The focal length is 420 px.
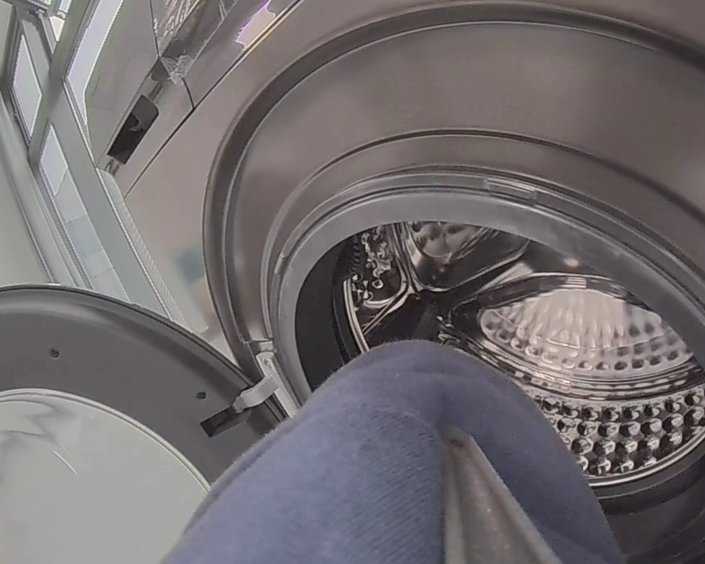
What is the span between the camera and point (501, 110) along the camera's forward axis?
0.146m

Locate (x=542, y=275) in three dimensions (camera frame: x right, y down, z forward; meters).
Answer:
(0.229, -0.003, 0.484)

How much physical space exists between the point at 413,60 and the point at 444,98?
0.020m

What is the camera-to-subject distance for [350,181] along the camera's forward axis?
21.3 cm

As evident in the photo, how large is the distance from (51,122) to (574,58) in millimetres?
3150

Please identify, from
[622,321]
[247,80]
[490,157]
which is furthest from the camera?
[622,321]

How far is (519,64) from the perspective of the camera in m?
0.130

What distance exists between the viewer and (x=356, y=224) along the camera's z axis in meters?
0.217

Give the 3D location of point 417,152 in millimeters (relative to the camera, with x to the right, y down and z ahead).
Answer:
(29, -58, 181)

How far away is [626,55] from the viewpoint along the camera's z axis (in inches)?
4.15

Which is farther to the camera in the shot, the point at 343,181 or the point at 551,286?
the point at 551,286

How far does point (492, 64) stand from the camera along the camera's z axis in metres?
0.137

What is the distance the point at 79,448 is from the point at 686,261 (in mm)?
425

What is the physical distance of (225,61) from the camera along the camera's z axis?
211 mm

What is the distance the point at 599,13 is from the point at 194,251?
0.329 metres

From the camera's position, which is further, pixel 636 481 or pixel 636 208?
pixel 636 481

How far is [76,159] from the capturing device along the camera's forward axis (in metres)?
2.392

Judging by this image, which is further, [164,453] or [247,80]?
[164,453]

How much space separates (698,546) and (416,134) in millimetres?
289

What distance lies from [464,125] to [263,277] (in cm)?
19.6

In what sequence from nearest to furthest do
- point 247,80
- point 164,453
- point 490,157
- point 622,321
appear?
1. point 490,157
2. point 247,80
3. point 164,453
4. point 622,321

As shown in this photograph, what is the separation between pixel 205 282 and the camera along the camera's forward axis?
364mm

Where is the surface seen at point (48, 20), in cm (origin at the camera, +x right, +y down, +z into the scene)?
(-206.6, -158.6, 213.1)
